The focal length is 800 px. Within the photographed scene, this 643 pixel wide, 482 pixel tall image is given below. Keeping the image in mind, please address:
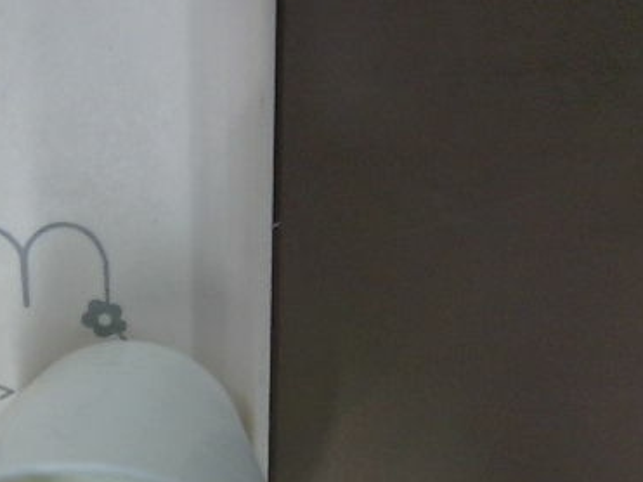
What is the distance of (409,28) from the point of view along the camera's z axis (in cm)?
18.9

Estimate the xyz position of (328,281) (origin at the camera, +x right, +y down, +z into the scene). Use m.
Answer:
(0.002, 0.010, 0.200)

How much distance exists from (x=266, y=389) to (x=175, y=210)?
50mm

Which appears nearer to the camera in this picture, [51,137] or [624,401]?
[51,137]

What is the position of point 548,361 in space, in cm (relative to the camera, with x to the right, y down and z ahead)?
(5.8, 3.1, 21.2)

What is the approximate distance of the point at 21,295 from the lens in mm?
189

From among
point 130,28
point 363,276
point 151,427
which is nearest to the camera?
point 151,427

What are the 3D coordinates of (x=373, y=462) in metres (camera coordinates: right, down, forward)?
(0.014, 0.059, 0.213)

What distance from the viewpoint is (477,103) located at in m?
0.195

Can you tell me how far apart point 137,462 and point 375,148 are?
0.103 meters

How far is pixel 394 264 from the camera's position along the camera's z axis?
201 mm

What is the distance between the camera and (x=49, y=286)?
0.621 feet

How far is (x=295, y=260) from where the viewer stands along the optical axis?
19.8 cm

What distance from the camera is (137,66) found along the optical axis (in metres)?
0.180

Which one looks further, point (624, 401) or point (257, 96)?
point (624, 401)

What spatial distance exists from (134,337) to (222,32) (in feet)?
0.249

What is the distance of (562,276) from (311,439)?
2.98 inches

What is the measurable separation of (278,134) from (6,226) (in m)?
0.068

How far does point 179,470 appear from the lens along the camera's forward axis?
0.120 m

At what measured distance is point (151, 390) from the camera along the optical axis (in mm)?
154

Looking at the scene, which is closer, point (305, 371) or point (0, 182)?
point (0, 182)

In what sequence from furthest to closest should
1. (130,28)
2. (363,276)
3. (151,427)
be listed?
1. (363,276)
2. (130,28)
3. (151,427)

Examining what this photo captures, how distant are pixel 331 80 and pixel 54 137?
65mm
